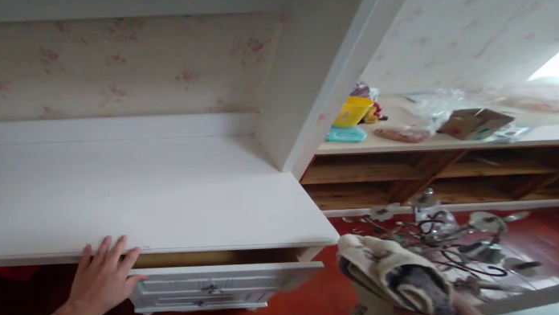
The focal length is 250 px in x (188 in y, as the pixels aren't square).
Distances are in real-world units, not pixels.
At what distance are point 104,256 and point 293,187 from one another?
502 millimetres

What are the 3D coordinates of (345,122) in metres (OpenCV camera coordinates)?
(0.254, -0.187, 1.364)

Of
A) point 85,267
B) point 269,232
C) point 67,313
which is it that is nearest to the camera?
point 67,313

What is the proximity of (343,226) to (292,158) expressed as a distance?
1209 millimetres

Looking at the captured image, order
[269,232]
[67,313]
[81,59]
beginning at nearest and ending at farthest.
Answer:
1. [67,313]
2. [269,232]
3. [81,59]

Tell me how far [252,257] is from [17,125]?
36.16 inches

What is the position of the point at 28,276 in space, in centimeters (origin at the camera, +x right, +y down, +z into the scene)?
(-114.2, 72.1, 73.7)

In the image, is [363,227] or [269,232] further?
[363,227]

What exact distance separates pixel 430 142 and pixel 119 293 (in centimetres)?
156.7

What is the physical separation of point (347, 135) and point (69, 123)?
3.691ft

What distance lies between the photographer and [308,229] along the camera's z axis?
0.578m

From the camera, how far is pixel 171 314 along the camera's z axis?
2.786 ft

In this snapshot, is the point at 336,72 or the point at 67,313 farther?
the point at 336,72

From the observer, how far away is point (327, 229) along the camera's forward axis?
580 mm

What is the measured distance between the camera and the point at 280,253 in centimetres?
56.9

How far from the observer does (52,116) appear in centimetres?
66.3

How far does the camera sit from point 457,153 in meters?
1.711

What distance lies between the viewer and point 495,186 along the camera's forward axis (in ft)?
7.194

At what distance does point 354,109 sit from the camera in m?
1.321

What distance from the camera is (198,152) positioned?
791 mm

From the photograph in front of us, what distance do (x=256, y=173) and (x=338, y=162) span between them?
0.755 metres

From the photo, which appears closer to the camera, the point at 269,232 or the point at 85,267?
the point at 85,267

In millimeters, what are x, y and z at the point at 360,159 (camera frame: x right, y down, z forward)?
(354, 31, 1477)
